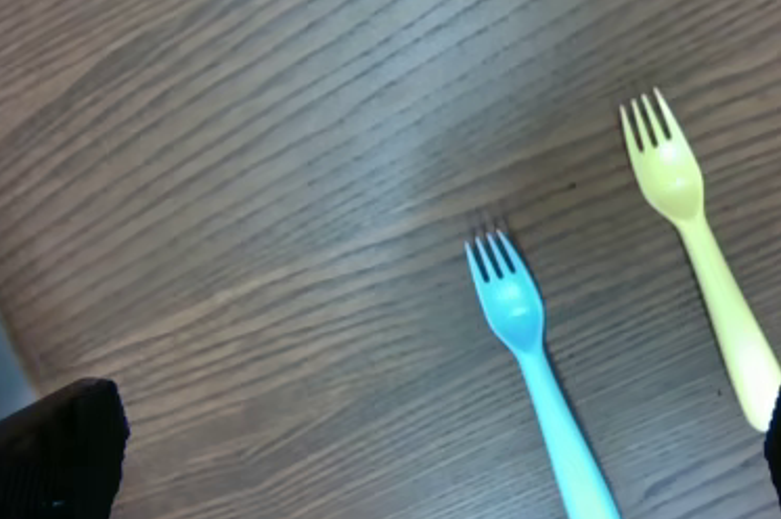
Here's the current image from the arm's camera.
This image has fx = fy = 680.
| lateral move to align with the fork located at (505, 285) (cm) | 3 to the right |
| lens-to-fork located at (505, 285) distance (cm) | 29 |
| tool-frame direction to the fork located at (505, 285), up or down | down |
